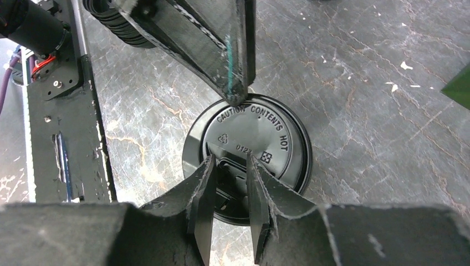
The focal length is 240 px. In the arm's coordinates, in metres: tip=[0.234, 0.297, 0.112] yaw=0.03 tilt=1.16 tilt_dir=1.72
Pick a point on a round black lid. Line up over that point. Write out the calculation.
Round black lid: at (256, 127)
Where the gripper would land: (233, 161)
Error right in the image ~ 0.016 m
Error up in the image ~ 0.023 m
Image right, in the arm's axes = (cos(yaw), sin(yaw)) = (cos(0.03), sin(0.03)) = (1.000, 0.030)
Image up, in the arm's axes = (-sin(yaw), cos(yaw)) = (-0.030, 1.000)
Move = error right * image right + error up * image up = 0.016 * (1.000, 0.030) + 0.023 * (-0.030, 1.000) = (0.015, 0.023) m
Goal = tip + move = (0.234, 0.297) + (0.015, 0.023) = (0.249, 0.320) m
Distance to move = sqrt(0.015**2 + 0.023**2) = 0.027 m
Lined up before the move (within 0.02 m)? 0.027 >= 0.02, so no
